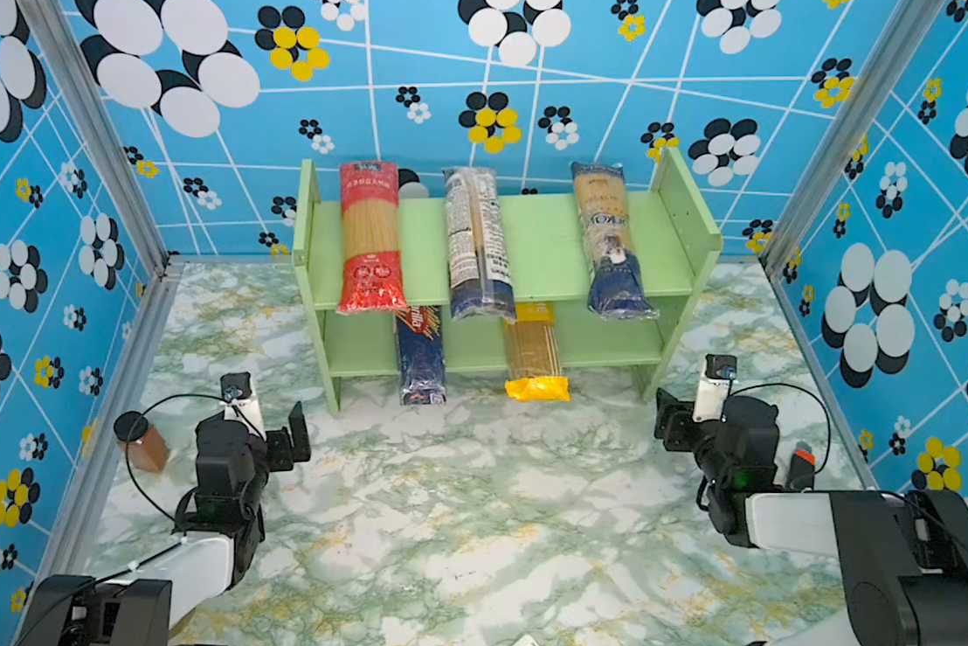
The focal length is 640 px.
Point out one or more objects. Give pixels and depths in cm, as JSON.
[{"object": "yellow blue spaghetti bag", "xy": [617, 288], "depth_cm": 76.2}, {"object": "clear grey spaghetti bag", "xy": [480, 274], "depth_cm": 78.6}, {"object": "red spaghetti bag", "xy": [371, 270], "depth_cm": 77.9}, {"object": "blue Barilla pasta box", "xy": [421, 357], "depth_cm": 87.5}]
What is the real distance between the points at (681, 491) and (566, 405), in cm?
20.5
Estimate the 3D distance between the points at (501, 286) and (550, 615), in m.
0.430
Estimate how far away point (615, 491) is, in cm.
93.0
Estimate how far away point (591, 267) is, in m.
0.811
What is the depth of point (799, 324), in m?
1.185
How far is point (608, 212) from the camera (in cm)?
85.8
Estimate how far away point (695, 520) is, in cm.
90.4
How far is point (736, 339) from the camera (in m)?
1.103
